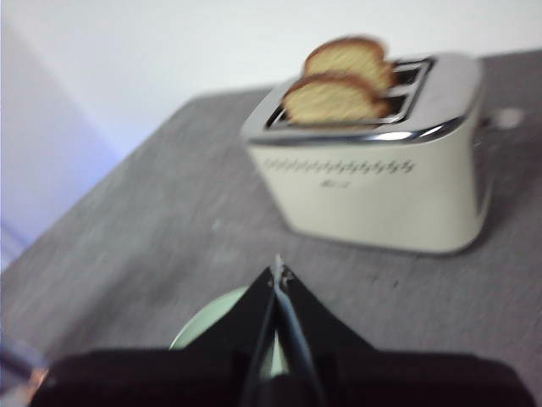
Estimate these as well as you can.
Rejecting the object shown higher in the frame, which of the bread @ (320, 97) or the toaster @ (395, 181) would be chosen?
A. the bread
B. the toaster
B
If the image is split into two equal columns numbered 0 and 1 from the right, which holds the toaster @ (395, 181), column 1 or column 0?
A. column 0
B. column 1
A
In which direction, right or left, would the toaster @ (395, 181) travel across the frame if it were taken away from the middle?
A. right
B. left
A
